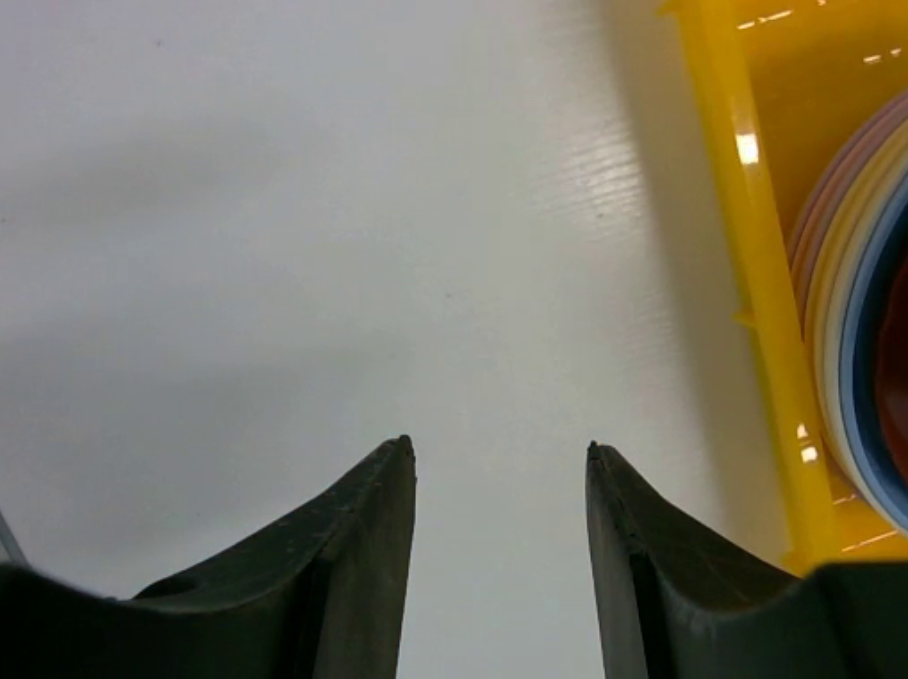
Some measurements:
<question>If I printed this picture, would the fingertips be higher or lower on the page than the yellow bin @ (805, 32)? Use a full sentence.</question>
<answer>In the picture, the fingertips appear lower than the yellow bin @ (805, 32).</answer>
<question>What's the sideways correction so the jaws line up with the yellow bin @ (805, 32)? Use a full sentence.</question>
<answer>The horizontal offset in the image from the tool tip to the yellow bin @ (805, 32) is 11.8 cm to the right.</answer>
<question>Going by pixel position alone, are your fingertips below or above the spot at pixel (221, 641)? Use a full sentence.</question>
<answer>In the image, the fingertips are above the spot at pixel (221, 641).</answer>
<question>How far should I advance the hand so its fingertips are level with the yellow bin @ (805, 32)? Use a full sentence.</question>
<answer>Counting only the direction the gripper points, the yellow bin @ (805, 32) is ahead of the jaw tips by 20.4 cm.</answer>
